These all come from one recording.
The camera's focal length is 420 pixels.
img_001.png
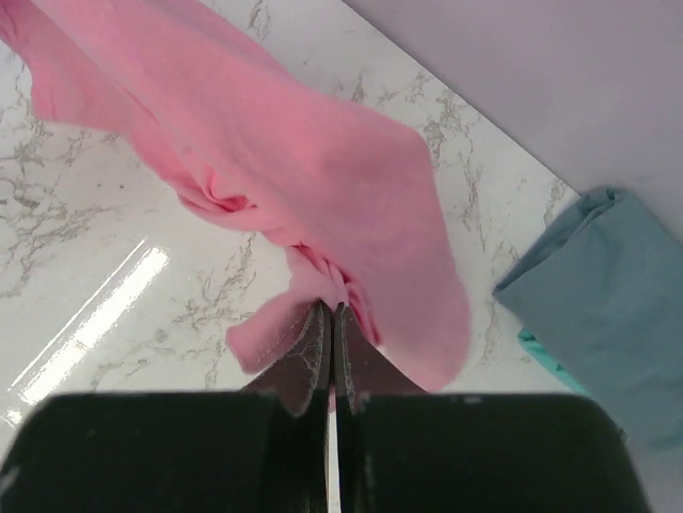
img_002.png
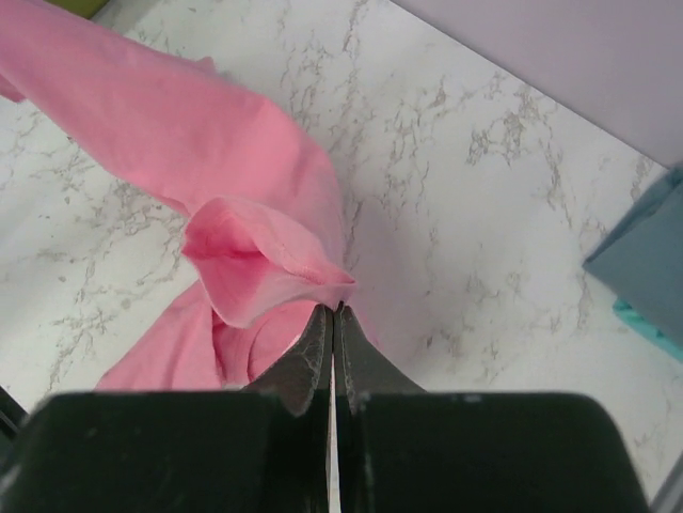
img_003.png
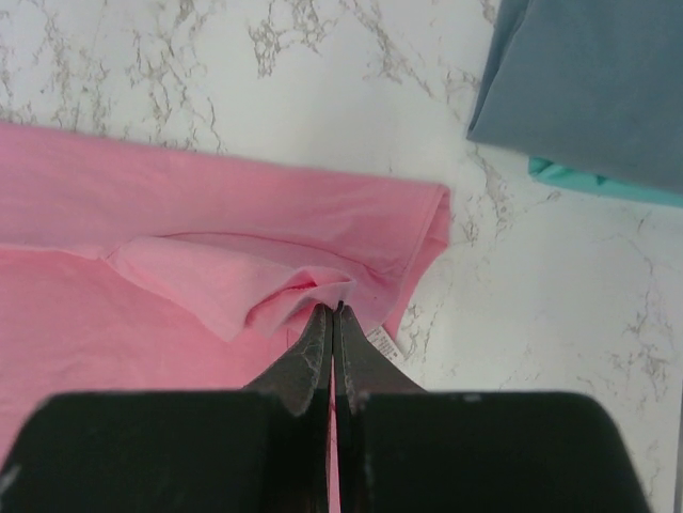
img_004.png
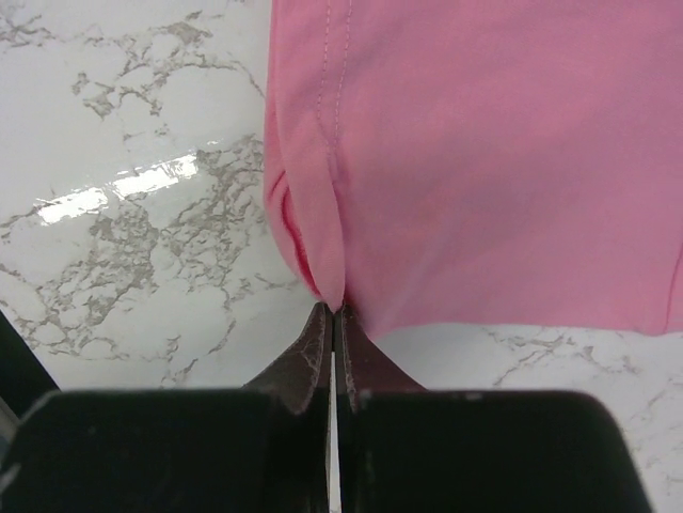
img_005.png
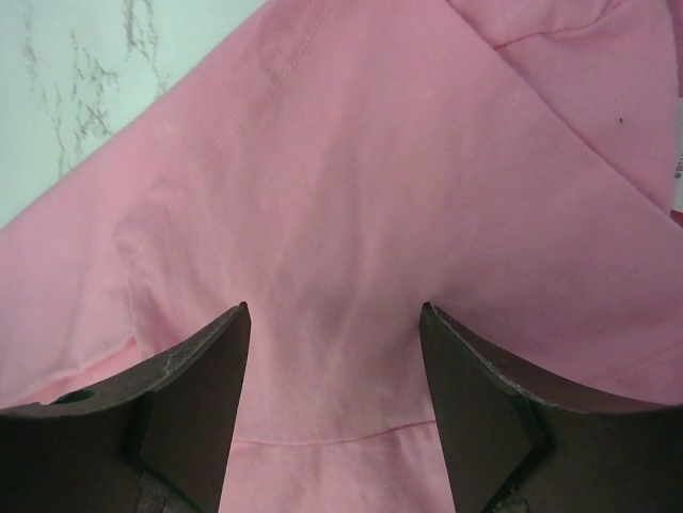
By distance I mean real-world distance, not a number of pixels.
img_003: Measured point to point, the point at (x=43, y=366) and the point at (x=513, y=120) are 40.3 centimeters apart.
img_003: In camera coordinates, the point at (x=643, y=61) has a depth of 28.6 centimeters.
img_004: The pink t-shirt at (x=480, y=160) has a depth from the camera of 14.7 centimeters.
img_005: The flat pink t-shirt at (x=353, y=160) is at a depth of 16.3 centimeters.
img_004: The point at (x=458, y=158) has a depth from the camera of 14.5 centimeters.
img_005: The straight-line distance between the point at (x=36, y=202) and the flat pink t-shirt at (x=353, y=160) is 22.7 centimeters.
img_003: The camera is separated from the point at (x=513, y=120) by 30.2 centimeters.
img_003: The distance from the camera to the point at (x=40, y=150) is 34.7 centimeters.
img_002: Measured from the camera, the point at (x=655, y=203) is 47.7 centimeters away.
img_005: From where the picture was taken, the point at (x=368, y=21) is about 15.8 centimeters away.
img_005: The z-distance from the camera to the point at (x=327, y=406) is 16.7 centimeters.
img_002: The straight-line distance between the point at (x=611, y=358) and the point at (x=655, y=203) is 18.6 centimeters.
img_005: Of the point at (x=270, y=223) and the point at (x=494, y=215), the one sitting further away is the point at (x=270, y=223).
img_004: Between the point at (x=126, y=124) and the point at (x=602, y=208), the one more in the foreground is the point at (x=126, y=124).
